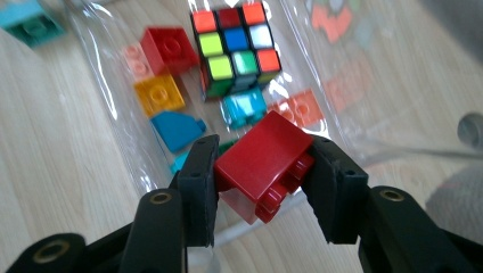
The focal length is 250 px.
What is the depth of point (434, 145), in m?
0.263
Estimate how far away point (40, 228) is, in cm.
19.3
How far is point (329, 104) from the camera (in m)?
0.248
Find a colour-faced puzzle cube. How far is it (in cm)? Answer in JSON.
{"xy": [237, 46], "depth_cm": 17.8}
